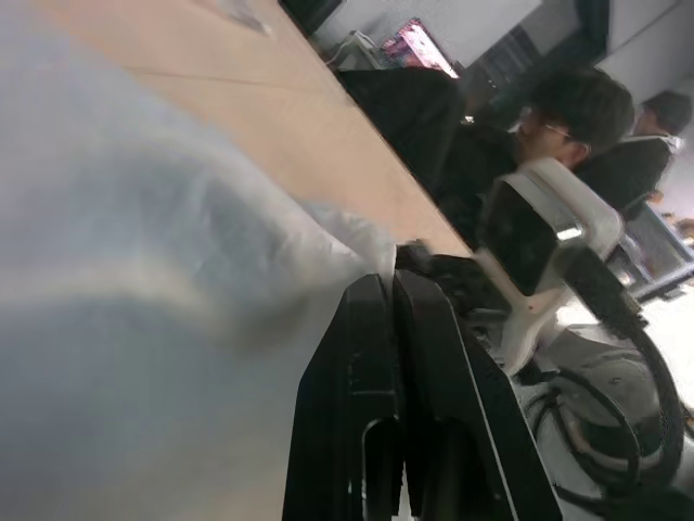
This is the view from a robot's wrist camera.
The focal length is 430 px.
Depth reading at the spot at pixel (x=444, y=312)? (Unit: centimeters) 7.5 cm
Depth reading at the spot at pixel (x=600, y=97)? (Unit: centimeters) 92.6 cm
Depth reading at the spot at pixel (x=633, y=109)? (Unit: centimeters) 94.9 cm
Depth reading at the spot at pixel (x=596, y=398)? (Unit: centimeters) 24.4 cm
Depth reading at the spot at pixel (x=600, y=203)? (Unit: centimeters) 15.6 cm
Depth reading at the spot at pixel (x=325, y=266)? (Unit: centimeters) 10.6 cm
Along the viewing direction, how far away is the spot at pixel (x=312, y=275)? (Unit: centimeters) 10.8 cm
